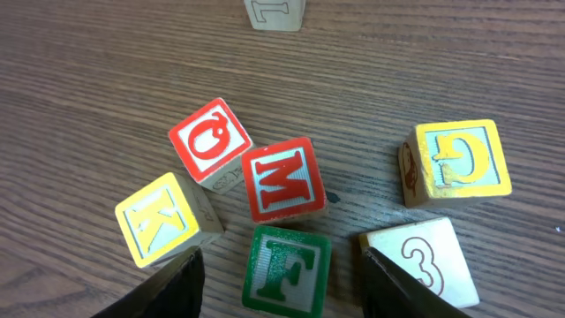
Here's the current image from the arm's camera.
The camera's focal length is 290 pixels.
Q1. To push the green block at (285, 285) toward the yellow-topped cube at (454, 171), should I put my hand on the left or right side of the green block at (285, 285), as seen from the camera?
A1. left

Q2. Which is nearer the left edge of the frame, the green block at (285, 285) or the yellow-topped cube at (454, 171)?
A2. the green block

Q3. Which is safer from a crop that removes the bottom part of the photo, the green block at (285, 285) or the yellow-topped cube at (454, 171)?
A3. the yellow-topped cube

